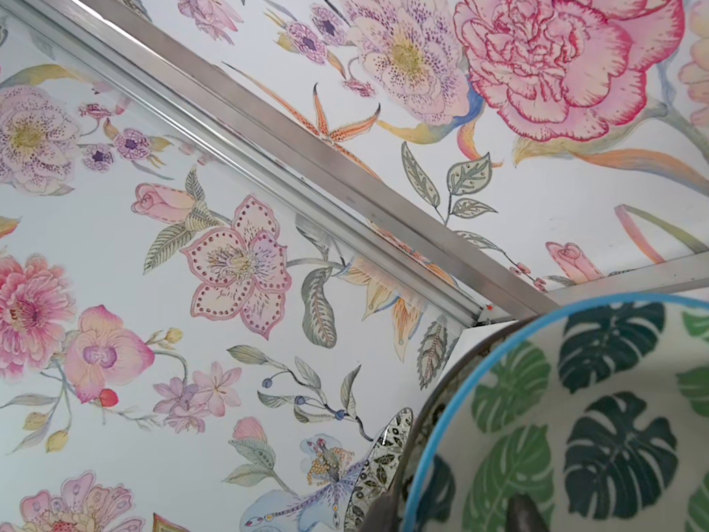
[request] How far does the camera sit from the point at <146, 325> (centimetres)? Tell me briefly.
[reply] About 64.4 centimetres from the camera.
[request] How much is the distance from the point at <649, 266> to the point at <695, 215> (centimetres)? Tell me briefly.
[reply] Around 7.5 centimetres.
[request] From the camera's point of view, which is nearer: the point at <630, 257> or the point at <659, 167>? Answer in a sentence.
[reply] Pretty sure it's the point at <659, 167>.
[request] Depth estimate for the point at <75, 191>, please. (in centimetres) Tell me briefly.
[reply] 65.7 centimetres.
[request] Between the point at <685, 422> and the point at <649, 266>, what's closest to the camera? Answer in a sentence.
[reply] That would be the point at <685, 422>.
[request] Range to the point at <695, 215> (centimetres)? Answer in a sentence.
[reply] It's about 26.3 centimetres away.
[request] I need the actual distance from the point at <75, 191> to the point at <630, 257>, not the on-screen one. (in centimetres) Answer in a sentence.
[reply] I get 65.3 centimetres.
